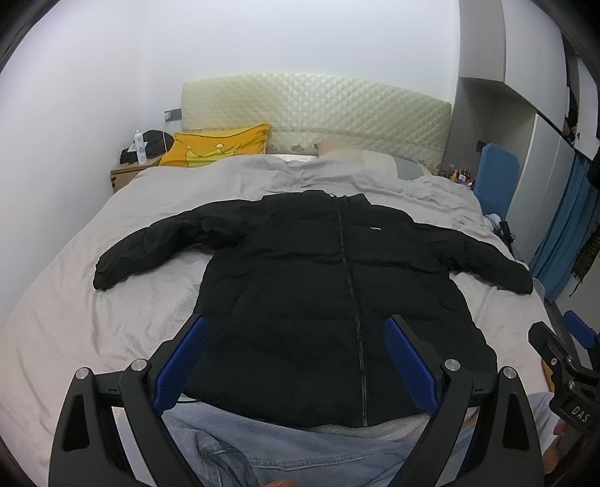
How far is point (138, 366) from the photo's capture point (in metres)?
0.065

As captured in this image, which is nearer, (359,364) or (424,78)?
(359,364)

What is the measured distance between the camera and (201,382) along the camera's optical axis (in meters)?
0.269

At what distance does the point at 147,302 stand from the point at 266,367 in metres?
0.302

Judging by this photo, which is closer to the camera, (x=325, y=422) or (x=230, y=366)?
(x=325, y=422)

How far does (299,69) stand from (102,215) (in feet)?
4.268

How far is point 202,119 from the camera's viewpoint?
1209mm

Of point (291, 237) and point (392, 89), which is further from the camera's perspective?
point (392, 89)

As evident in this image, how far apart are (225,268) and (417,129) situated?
139.0 centimetres

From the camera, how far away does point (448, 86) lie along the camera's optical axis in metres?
0.991

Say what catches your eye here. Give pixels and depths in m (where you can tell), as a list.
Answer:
- quilted headboard (318, 108): 1.172 m
- black puffer jacket (318, 292): 0.412 m
- yellow crown pillow (216, 148): 1.140 m
- grey bed (67, 318)
- nightstand (124, 170): 1.096 m

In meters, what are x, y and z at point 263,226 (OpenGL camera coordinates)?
(-0.084, 0.061, -0.573)

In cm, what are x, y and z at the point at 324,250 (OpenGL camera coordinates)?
(6.1, 0.1, -51.8)

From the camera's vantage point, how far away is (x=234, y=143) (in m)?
1.149

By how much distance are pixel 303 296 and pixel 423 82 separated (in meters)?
1.543

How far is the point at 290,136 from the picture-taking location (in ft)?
4.194

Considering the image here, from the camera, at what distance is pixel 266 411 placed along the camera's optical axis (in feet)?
0.811

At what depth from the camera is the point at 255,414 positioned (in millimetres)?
245
